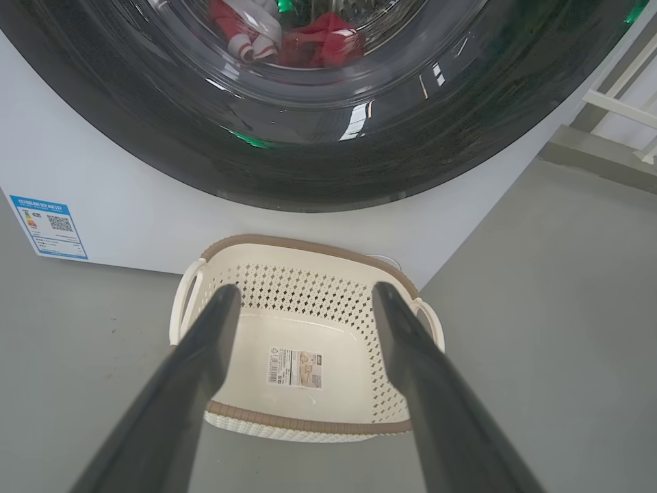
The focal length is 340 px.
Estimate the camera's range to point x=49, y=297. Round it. roughly 17 inches
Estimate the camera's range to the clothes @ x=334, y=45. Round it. roughly 14 inches
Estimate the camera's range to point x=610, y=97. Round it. roughly 48 inches
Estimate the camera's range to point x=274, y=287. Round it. roughly 19 inches
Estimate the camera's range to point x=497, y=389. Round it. roughly 22 inches
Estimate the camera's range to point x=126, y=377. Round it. roughly 16 inches
